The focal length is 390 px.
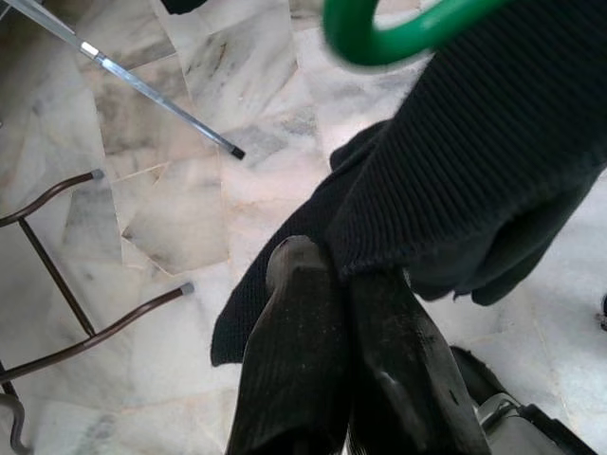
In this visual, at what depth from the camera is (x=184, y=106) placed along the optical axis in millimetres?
1024

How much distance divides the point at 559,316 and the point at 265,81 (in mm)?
811

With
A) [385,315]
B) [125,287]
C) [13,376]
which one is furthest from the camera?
[125,287]

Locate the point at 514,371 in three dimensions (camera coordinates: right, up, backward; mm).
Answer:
(359, -251, -667)

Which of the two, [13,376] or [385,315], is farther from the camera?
[13,376]

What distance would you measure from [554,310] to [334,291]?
753mm

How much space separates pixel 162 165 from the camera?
100.4 centimetres

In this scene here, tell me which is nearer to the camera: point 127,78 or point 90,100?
point 127,78

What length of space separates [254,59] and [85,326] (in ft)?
2.48

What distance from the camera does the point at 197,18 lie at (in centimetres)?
107.6

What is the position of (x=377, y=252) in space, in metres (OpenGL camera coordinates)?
(0.012, -0.005, -0.069)

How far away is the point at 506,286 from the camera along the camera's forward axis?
220 millimetres

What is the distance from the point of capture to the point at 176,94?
104.1cm

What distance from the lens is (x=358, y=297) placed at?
65 millimetres

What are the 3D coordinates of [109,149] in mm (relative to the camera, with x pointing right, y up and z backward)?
(-554, 217, -1071)

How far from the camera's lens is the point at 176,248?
0.94m

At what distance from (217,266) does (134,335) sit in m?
0.28

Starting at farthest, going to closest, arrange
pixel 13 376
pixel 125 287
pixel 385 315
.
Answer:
pixel 125 287 > pixel 13 376 > pixel 385 315

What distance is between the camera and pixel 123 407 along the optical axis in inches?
36.05

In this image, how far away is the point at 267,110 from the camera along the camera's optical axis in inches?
37.20

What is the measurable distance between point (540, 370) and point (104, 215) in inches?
41.33

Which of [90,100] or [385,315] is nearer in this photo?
[385,315]

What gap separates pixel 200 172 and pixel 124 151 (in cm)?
26.0
